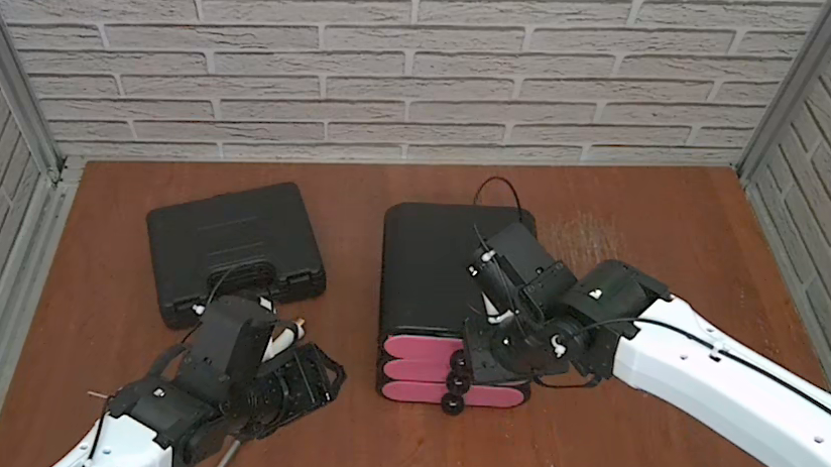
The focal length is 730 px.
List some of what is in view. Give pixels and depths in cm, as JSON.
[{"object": "black plastic tool case", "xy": [269, 231], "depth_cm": 107.6}]
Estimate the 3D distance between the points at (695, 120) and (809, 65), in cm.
17.6
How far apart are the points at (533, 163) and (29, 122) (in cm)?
83.2
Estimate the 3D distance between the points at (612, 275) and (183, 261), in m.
0.64
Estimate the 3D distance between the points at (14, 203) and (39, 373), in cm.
31.5
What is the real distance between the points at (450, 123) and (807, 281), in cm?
59.9
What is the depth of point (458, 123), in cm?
120.6
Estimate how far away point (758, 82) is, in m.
1.14
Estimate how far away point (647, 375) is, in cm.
53.3
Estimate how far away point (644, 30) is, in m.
1.07
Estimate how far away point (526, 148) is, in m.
1.25
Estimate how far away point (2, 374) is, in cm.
100.7
